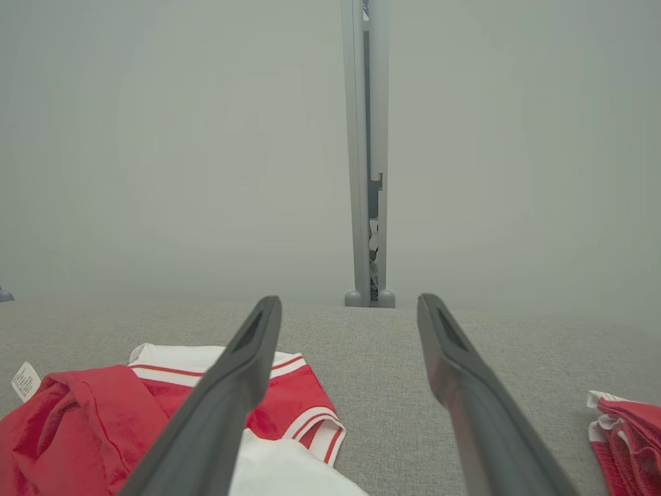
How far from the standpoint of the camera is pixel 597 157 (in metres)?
0.588

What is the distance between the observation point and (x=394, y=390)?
0.302 metres

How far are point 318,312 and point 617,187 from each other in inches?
23.33

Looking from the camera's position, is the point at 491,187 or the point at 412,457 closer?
the point at 412,457

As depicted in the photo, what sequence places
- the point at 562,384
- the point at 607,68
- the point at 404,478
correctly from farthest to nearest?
the point at 607,68 → the point at 562,384 → the point at 404,478

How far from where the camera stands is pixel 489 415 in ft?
0.204

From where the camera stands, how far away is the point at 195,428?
0.061m

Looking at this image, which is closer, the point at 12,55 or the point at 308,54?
the point at 308,54

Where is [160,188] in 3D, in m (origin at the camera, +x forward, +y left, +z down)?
(0.747, 0.363, -0.125)

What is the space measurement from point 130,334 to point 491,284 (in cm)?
66.1

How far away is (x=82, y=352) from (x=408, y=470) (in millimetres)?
385

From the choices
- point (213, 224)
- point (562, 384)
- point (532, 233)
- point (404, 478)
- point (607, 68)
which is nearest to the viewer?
point (404, 478)

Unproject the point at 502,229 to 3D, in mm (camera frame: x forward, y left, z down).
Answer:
(663, -341, -38)

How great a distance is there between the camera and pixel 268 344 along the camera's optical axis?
8.8cm

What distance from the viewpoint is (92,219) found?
798mm

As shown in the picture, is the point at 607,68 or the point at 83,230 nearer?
the point at 607,68

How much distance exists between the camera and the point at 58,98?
70.7cm

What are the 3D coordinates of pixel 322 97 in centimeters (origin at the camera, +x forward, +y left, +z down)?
(63.6, 1.4, -27.1)

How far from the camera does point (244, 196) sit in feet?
2.383

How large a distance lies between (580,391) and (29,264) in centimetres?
115.7

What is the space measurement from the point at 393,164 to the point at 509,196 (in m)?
0.228

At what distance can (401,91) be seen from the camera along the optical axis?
2.013 feet

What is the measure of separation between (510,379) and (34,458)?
0.386 metres
